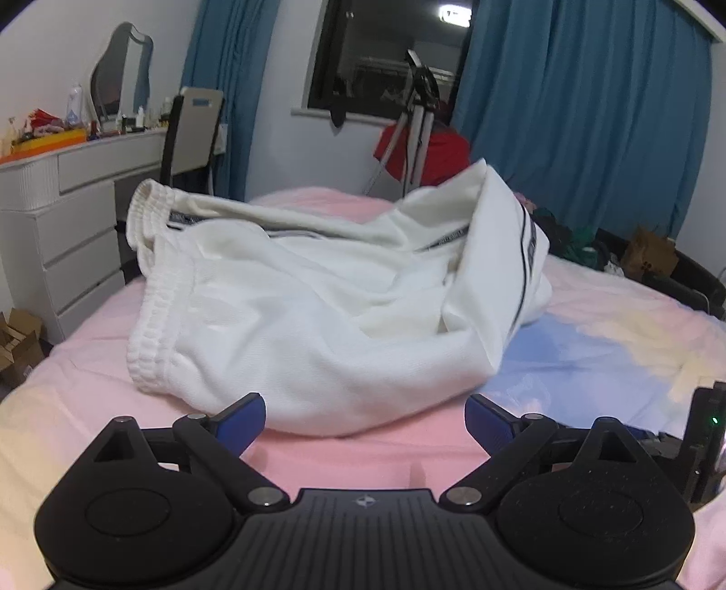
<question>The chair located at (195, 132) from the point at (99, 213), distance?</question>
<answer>58.0 centimeters</answer>
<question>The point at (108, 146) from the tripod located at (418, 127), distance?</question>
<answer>119.3 centimeters</answer>
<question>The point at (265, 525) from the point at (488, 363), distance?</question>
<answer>24.8 centimeters</answer>
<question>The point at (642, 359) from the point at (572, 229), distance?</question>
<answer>165.2 centimeters</answer>
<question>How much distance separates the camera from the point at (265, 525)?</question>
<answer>5.2 centimeters</answer>
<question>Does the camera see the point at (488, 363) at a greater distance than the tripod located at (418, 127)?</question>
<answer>Nope</answer>
